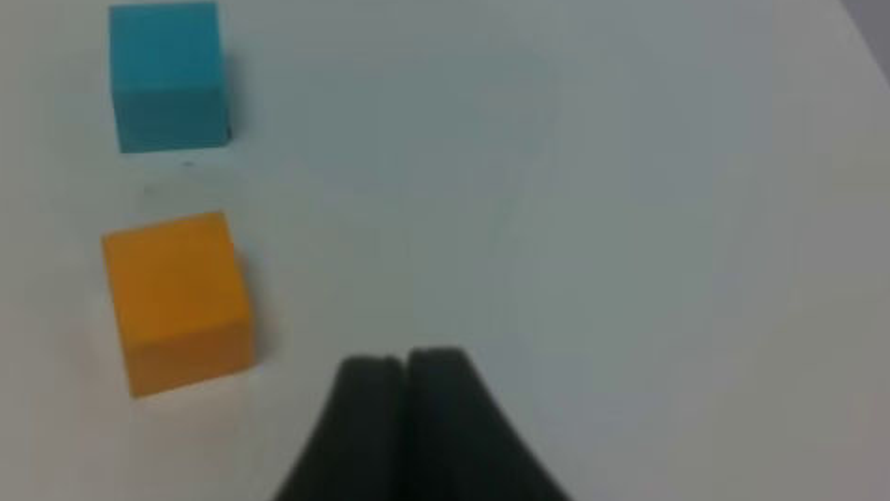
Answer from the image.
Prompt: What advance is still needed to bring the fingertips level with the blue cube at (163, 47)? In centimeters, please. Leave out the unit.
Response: 30.1

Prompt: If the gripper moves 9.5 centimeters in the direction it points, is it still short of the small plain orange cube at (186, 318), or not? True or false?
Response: true

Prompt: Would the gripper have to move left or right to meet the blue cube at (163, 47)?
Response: left

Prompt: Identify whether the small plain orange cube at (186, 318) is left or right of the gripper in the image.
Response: left

